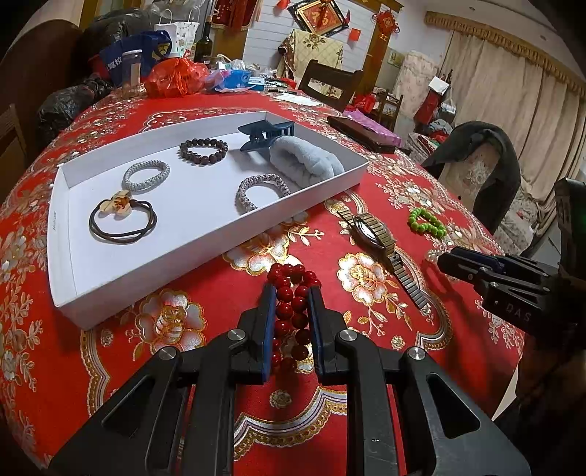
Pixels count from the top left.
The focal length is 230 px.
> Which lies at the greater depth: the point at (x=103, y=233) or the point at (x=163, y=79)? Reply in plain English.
Looks like the point at (x=163, y=79).
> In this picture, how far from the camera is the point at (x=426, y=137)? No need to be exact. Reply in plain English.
Looks like 232 centimetres.
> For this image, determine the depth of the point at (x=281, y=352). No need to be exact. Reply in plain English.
12 centimetres, roughly.
